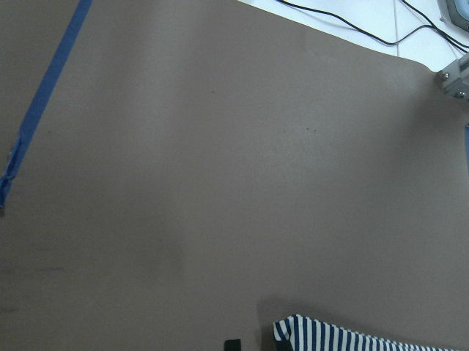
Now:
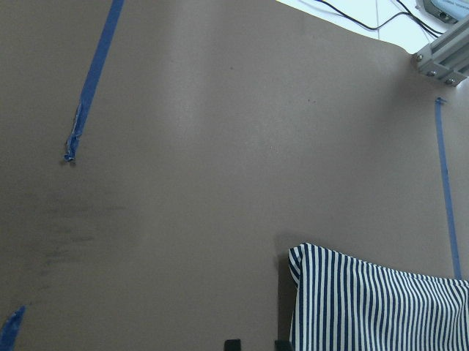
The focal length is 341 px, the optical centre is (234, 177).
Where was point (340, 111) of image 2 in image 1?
[346, 141]
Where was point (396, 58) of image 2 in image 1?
[417, 77]
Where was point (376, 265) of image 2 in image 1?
[389, 342]
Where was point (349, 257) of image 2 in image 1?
[354, 333]
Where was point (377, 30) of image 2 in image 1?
[396, 45]
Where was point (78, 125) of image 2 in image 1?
[13, 164]
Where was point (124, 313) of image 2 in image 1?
out of view
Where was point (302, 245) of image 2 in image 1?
[291, 318]
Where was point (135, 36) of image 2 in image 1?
[97, 56]
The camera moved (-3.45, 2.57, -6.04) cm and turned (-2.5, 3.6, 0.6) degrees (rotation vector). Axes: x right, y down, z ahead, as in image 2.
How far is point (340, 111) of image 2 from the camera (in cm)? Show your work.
Same point in image 1: (346, 141)
Lens distortion: small
Corrected for the turn = (346, 141) rotated by (2.5, -3.6, -0.6) degrees = (323, 126)
Parallax in x = 323 - 340 = -17 px
Pixels from centre = 323 - 234 = 89 px
Depth = (focal length × move right - pixels from centre × move ahead) / parallax = (341 × (-3.45) - 89 × (-6.04)) / (-17) = (-1176.45 - (-537.56)) / (-17) = -638.89 / (-17) = 37.6 cm
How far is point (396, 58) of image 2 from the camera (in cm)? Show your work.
Same point in image 1: (417, 77)
Lens distortion: small
Corrected for the turn = (417, 77) rotated by (2.5, -3.6, -0.6) degrees = (391, 62)
Parallax in x = 391 - 396 = -5 px, too small to triangulate
Depth by eye ≈ 44.2 cm
